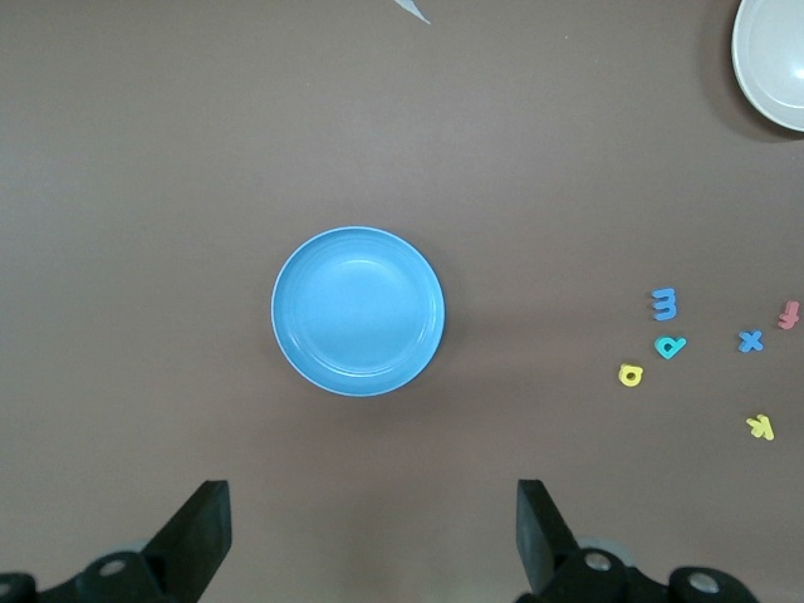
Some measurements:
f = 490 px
For alignment with the glossy round blue plate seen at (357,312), how much vertical motion in the tool frame does the gripper need (mm)?
Up 20 millimetres.

Lateral offset direction of the glossy round blue plate relative to the TCP: left or right?
Left.

What's the along-axis gap between the gripper tips and the glossy round blue plate (mm)?
413 millimetres.

